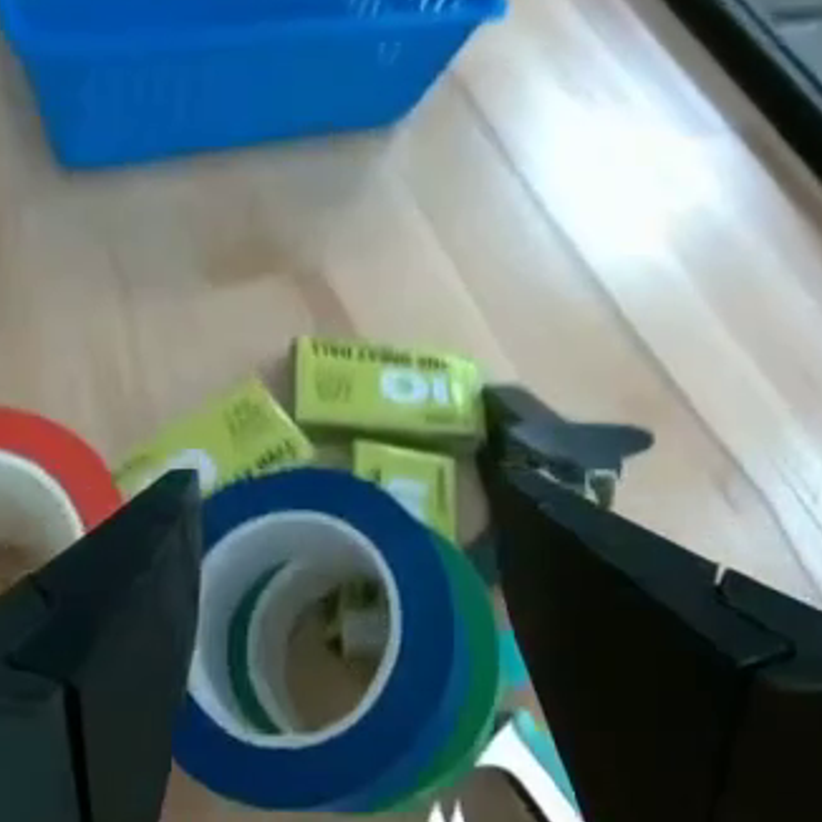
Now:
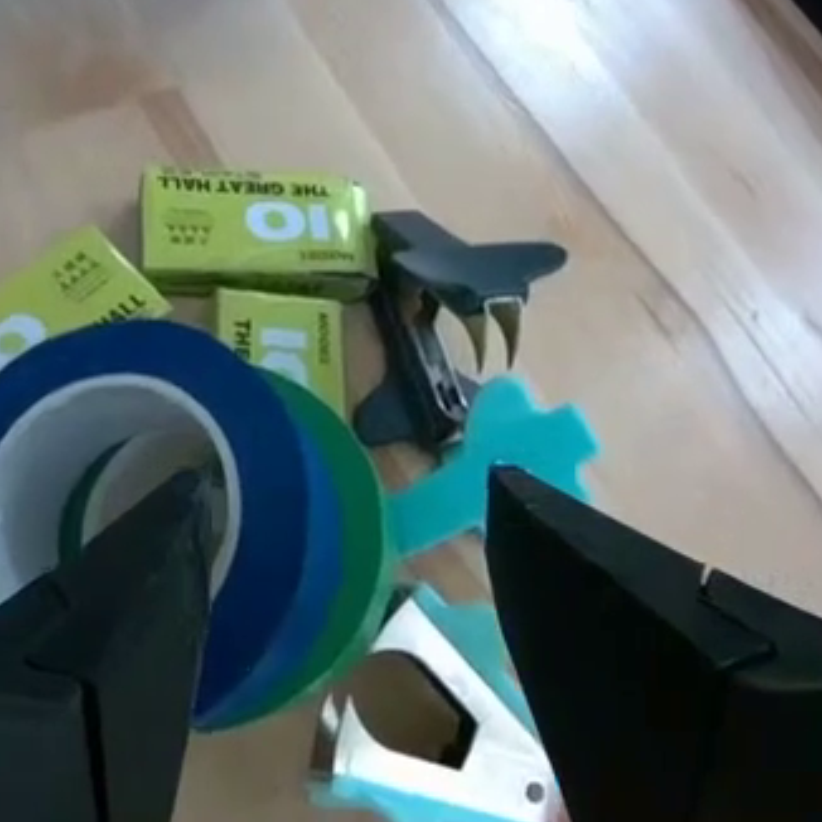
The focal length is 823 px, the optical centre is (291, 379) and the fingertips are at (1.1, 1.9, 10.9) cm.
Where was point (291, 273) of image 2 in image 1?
[415, 431]
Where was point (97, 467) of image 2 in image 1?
[259, 586]
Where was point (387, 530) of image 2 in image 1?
[502, 659]
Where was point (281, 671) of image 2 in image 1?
[409, 773]
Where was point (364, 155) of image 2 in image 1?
[475, 332]
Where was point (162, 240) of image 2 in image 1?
[312, 396]
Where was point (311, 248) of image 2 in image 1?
[432, 411]
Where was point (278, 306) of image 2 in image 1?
[403, 459]
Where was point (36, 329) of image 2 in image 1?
[208, 462]
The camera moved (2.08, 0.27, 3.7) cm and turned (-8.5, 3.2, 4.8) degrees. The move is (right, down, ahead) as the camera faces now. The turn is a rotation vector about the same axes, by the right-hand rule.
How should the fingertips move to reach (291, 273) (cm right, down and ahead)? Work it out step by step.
In image 1: (415, 431)
Lens distortion: small
With the camera's turn undone = (415, 431) rotated by (8.5, -3.2, -4.8) degrees = (367, 300)
Shift in x = 367 − 291 = 76 px
Pixels from centre = 367 − 291 = 76 px
Depth = (focal length × move right − pixels from centre × move ahead) / shift = (823 × 2.08 − 76 × 3.7) / 76 = (1711.84 − 281.2) / 76 = 1430.64 / 76 = 18.8 cm
Right of the camera = (x − centre x) × depth / focal length = (291 − 291) × 18.8 / 823 = 0.0 cm
Down from the camera = (y − centre y) × depth / focal length = (273 − 379) × 18.8 / 823 = -2.4 cm
From the fingertips = (right, down, depth) − fingertips = (0.0, -2.4, 18.8) − (1.1, 1.9, 10.9) = (-1.1, -4.3, 7.9) cm
Is that point where the fingertips would close? no
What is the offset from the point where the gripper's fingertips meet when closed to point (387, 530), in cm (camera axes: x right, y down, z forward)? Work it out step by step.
In image 1: (502, 659)
Lens distortion: small
With the camera's turn undone = (502, 659) rotated by (8.5, -3.2, -4.8) degrees = (463, 510)
Shift in x = 463 − 387 = 76 px
Pixels from centre = 463 − 291 = 172 px
Depth = (focal length × move right − pixels from centre × move ahead) / shift = (823 × 2.08 − 172 × 3.7) / 76 = (1711.84 − 636.4) / 76 = 1075.44 / 76 = 14.2 cm
Right of the camera = (x − centre x) × depth / focal length = (387 − 291) × 14.2 / 823 = 1.7 cm
Down from the camera = (y − centre y) × depth / focal length = (530 − 379) × 14.2 / 823 = 2.6 cm
From the fingertips = (right, down, depth) − fingertips = (1.7, 2.6, 14.2) − (1.1, 1.9, 10.9) = (0.6, 0.7, 3.3) cm
Is that point where the fingertips would close? no
